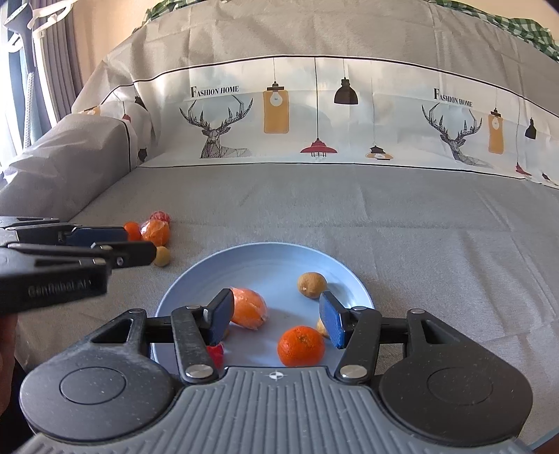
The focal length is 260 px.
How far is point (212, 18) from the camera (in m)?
0.481
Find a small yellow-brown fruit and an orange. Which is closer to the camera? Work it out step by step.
Small yellow-brown fruit: pixel (311, 284), depth ≈ 24.6 cm
Orange: pixel (301, 344), depth ≈ 18.8 cm
Depths: 18.8 < 24.6
Closer: orange
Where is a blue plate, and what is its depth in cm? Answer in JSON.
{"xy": [270, 268], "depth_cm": 28.7}
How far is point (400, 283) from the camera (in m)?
0.266
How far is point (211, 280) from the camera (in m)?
0.273
